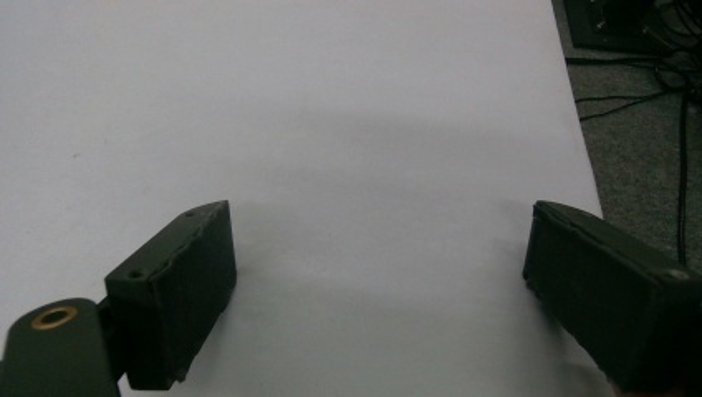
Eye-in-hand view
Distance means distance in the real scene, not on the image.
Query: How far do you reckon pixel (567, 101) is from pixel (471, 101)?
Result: ~0.038 m
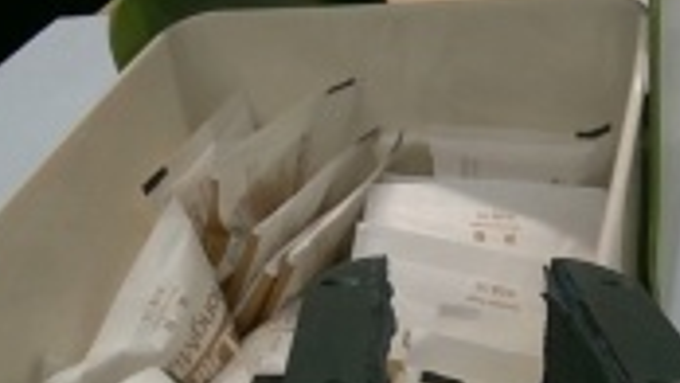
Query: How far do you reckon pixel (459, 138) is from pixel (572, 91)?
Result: ~0.032 m
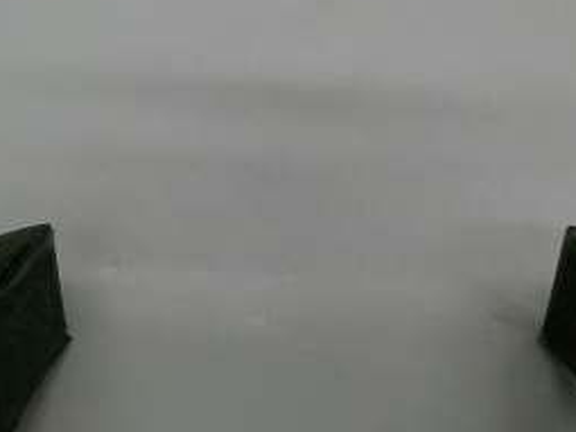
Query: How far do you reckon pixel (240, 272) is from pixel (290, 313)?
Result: ~0.014 m
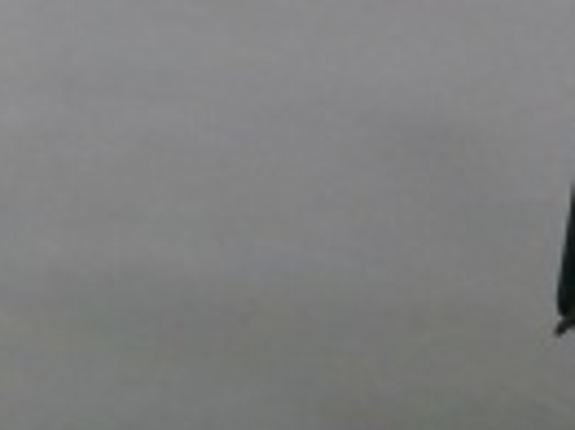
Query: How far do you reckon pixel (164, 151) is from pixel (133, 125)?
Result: ~0.007 m
